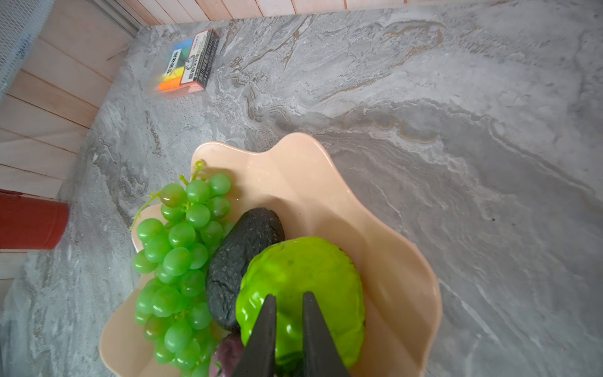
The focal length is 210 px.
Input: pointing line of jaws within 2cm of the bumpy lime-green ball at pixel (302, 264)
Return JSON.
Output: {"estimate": true}
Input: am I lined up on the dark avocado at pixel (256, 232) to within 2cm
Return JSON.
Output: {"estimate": false}
